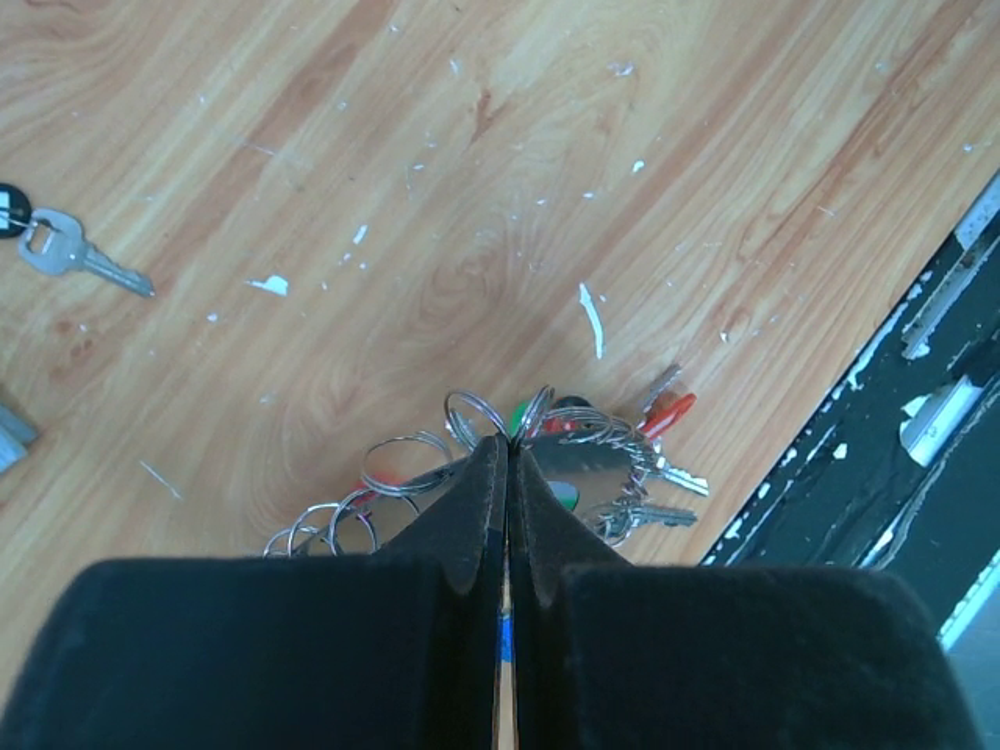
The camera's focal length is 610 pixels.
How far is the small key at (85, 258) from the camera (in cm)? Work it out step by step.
Actual size ≈ 5.3 cm
Opposite edges: (28, 230), (154, 293)
Size in pixels = √((154 − 28)² + (293 − 230)²) = 141 px
Depth = focal length × actual size ÷ size in pixels = 610 × 5.3 ÷ 141 = 22.9 cm
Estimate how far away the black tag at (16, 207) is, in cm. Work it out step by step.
Actual size ≈ 1.9 cm
Opposite edges: (16, 188), (16, 236)
Size in pixels = 236 − 188 = 48 px
Depth = focal length × actual size ÷ size in pixels = 610 × 1.9 ÷ 48 = 24.1 cm
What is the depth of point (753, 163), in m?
0.277
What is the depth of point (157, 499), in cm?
25.2
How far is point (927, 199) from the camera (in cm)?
28.8
